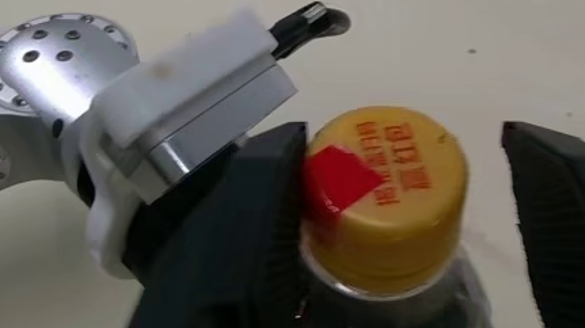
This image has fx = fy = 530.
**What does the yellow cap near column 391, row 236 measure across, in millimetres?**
26 millimetres.

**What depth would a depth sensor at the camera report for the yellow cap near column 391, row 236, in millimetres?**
82 millimetres.

